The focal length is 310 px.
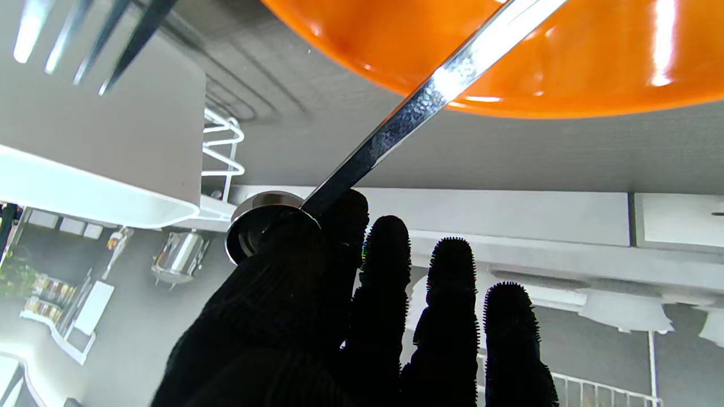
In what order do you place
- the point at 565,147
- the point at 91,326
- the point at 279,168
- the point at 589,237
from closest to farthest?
the point at 565,147 → the point at 589,237 → the point at 279,168 → the point at 91,326

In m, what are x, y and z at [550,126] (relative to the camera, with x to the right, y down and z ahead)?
(0.139, -0.063, 0.217)

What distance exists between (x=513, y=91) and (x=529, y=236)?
0.824 feet

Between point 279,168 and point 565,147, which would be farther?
point 279,168

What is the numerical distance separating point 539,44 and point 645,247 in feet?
0.912

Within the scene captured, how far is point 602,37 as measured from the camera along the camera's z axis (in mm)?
98

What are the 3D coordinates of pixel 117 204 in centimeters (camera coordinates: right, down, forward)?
(-12.9, -0.6, 16.8)

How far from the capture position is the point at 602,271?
28.3 centimetres

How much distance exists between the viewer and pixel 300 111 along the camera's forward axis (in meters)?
0.260

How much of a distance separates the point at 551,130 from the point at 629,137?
1.94 inches

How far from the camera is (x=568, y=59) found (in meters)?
0.104

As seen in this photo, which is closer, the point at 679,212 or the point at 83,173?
the point at 83,173

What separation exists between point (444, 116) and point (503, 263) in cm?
17.9

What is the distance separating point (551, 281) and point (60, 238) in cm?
108.5

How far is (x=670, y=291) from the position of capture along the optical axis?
0.846 ft

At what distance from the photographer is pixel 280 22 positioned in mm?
167

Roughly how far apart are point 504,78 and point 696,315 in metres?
0.293

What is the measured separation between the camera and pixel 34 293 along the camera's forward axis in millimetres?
772

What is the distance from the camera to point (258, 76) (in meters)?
0.222

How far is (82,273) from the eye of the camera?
2.316ft

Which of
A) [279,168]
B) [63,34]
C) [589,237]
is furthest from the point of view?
[279,168]

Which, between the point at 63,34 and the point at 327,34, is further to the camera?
the point at 63,34

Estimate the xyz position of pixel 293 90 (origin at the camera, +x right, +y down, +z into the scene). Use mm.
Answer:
(-45, -94, 231)
